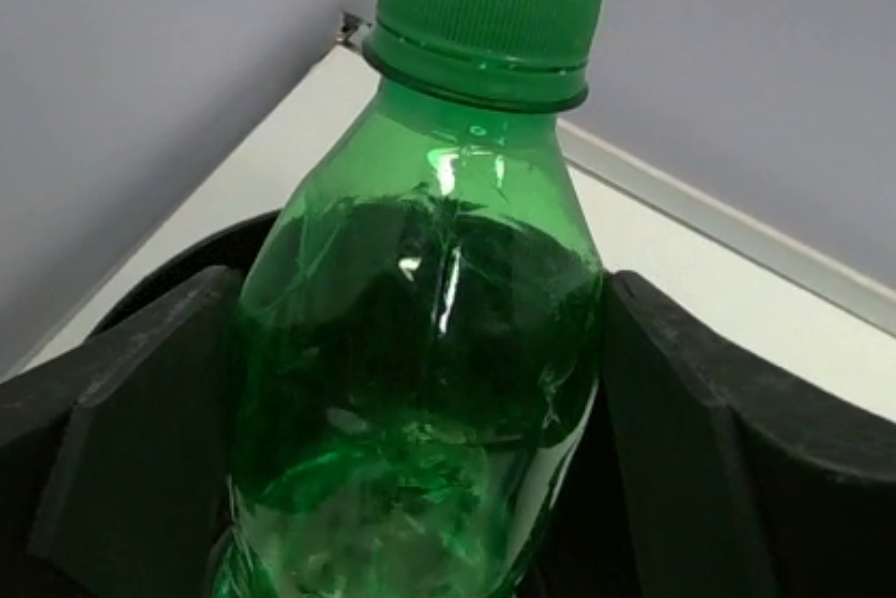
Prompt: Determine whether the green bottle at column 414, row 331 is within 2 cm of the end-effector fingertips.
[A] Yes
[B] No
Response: B

